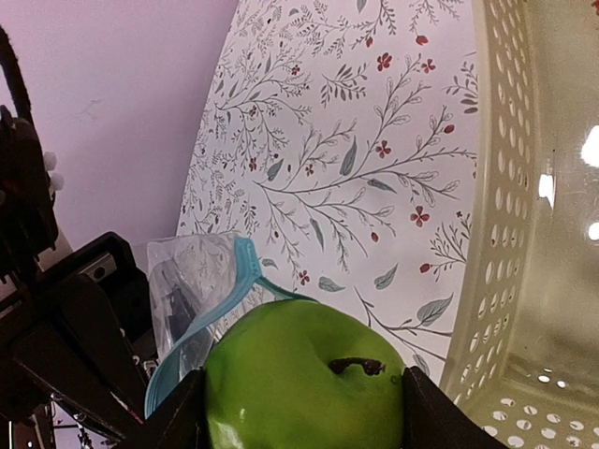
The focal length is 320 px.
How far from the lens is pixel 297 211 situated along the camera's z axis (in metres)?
0.316

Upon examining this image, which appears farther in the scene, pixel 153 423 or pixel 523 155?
pixel 523 155

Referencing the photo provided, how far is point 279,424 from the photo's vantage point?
0.229 feet

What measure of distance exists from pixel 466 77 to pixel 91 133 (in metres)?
0.583

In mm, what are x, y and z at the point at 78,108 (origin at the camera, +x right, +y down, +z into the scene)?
(-399, -203, 450)

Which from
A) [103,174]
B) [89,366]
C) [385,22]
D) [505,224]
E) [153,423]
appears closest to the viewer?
[153,423]

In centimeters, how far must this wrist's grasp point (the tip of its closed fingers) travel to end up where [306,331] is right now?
1.9

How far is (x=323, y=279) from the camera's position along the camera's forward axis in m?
0.282

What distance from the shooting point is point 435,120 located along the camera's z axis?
205mm

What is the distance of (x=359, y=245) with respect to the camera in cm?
25.3

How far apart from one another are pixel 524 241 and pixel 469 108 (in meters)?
0.097

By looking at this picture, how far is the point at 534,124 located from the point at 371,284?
16.4cm

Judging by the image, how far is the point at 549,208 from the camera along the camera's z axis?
0.143 metres

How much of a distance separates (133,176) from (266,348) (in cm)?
58.0

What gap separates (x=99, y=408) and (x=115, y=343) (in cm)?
2.5

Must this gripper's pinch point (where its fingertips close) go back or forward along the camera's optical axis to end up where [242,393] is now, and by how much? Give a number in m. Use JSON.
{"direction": "back", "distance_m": 0.017}

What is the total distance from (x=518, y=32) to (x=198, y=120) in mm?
575

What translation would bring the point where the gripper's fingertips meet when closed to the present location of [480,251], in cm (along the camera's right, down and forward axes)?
(6.4, -4.2, 1.0)

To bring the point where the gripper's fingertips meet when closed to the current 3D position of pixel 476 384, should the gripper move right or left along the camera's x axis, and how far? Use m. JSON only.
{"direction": "right", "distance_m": 0.085}

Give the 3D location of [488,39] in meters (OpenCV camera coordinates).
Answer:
(0.076, -0.075, 0.100)

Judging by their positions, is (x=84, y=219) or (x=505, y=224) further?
(x=84, y=219)

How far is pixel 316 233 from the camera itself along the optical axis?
29.3cm

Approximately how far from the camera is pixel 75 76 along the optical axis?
0.423 m

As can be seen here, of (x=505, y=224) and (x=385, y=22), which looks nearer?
(x=505, y=224)

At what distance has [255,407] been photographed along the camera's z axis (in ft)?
0.239

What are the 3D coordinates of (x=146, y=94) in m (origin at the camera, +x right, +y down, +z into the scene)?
(-0.288, -0.240, 0.515)

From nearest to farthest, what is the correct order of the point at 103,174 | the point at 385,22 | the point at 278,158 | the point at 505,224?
1. the point at 505,224
2. the point at 385,22
3. the point at 278,158
4. the point at 103,174
